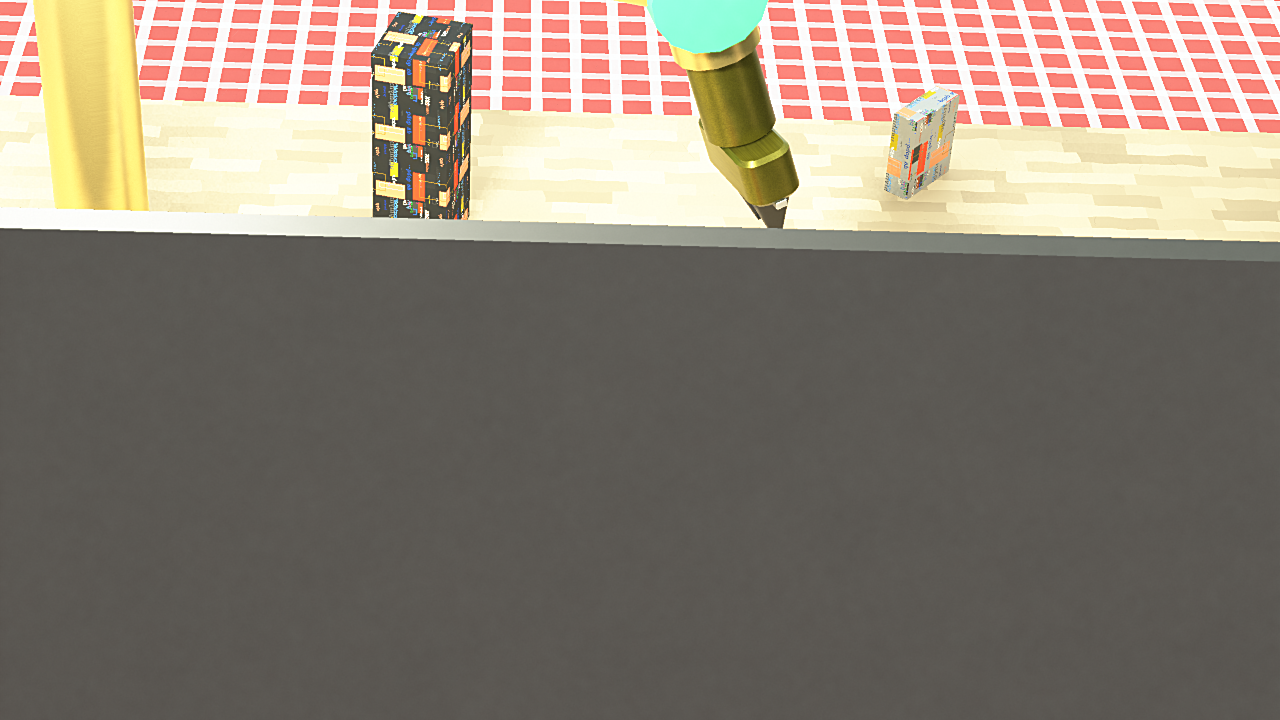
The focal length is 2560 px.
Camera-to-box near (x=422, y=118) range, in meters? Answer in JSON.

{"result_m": 2.21}

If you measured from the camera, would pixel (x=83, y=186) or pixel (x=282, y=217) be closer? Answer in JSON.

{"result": "pixel (x=282, y=217)"}

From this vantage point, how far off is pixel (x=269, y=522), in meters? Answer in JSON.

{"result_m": 1.52}

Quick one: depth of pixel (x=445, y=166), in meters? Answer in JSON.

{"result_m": 2.23}

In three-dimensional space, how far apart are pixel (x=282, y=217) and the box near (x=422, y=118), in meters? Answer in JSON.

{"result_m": 0.81}

